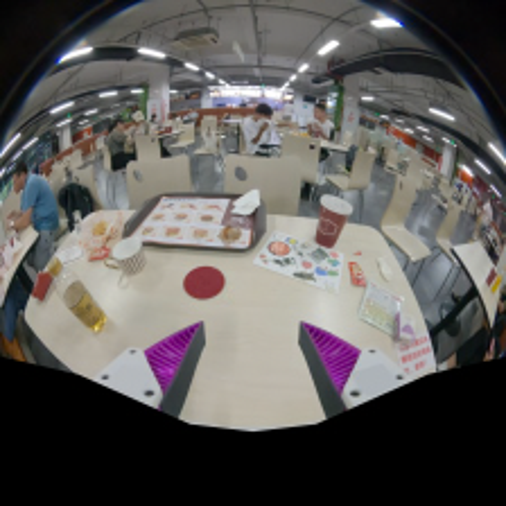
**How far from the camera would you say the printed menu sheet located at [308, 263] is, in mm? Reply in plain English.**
The z-distance from the camera to the printed menu sheet located at [308, 263] is 478 millimetres.

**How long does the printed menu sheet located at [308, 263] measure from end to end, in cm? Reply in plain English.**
The physical length of the printed menu sheet located at [308, 263] comes to roughly 20.3 centimetres.

